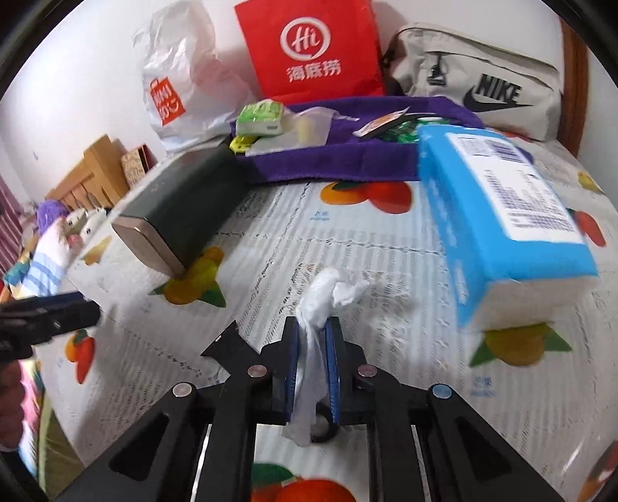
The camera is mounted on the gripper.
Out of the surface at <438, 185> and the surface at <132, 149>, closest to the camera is the surface at <438, 185>.
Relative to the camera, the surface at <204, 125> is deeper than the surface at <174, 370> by 26.8 cm.
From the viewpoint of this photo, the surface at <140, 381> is 12.8 cm away.
